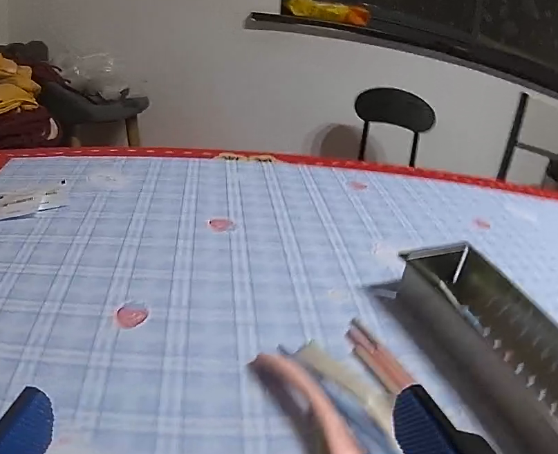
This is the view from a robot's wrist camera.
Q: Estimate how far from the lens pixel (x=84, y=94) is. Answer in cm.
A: Approximately 93.9 centimeters
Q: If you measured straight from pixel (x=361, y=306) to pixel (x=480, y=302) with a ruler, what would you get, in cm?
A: Approximately 12.8 centimeters
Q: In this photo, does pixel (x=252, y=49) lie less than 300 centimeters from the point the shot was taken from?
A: Yes
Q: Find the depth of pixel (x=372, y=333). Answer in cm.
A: Approximately 32.4 centimeters
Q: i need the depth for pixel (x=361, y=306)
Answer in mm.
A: Approximately 353 millimeters
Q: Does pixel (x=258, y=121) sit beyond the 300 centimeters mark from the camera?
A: No
